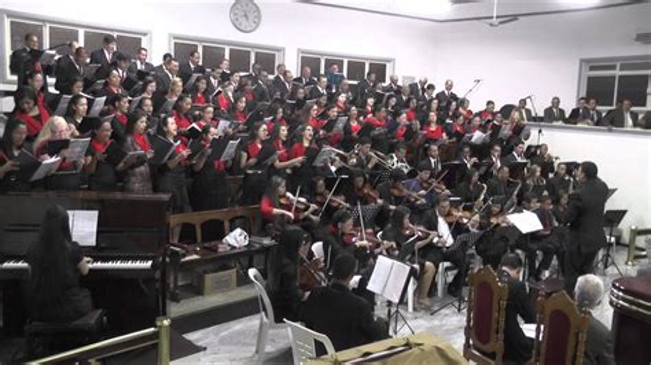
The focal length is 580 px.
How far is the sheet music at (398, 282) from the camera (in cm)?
528.1
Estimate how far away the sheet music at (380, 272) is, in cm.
540.6
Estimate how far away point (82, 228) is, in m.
5.06
